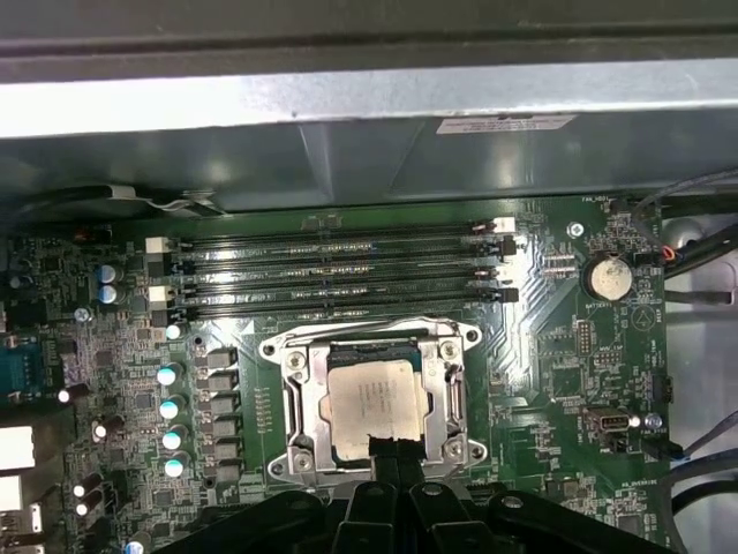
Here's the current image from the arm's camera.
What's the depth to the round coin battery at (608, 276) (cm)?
The camera is 21.3 centimetres from the round coin battery at (608, 276).
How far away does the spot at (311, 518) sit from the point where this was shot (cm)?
About 10.0 centimetres.
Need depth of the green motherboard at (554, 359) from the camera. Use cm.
Depth: 21.9 centimetres.
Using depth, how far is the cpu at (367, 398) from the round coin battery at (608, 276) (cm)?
It comes to 12.6 centimetres.
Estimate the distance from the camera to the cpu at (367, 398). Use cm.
Maybe 20.7 centimetres.
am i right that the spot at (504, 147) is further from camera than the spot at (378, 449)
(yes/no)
No
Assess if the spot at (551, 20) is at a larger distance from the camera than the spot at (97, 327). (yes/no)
No
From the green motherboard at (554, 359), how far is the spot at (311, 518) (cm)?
Around 15.8 centimetres, point to point.
